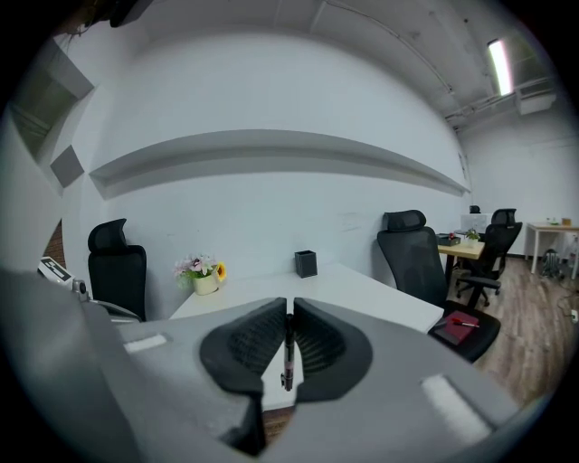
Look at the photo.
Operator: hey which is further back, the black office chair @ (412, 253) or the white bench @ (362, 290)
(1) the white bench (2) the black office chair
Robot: 2
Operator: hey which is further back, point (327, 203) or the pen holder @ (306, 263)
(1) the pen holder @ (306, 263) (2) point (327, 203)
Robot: 2
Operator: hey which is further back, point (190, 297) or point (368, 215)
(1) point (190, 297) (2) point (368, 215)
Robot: 2
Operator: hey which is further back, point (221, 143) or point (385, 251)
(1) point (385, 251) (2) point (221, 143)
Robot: 1
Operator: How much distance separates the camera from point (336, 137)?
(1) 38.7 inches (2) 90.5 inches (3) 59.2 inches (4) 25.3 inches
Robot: 4
